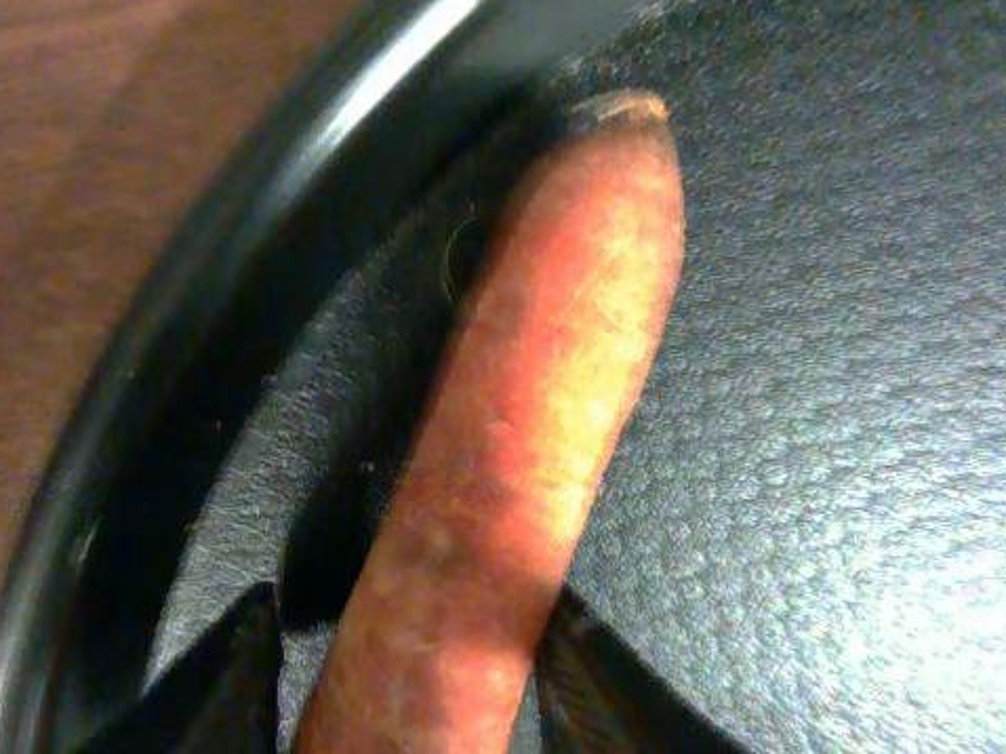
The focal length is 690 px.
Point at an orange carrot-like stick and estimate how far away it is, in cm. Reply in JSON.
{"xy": [539, 420], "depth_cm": 8.4}
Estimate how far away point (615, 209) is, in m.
0.085
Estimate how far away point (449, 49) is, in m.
0.085
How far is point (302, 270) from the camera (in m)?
0.093
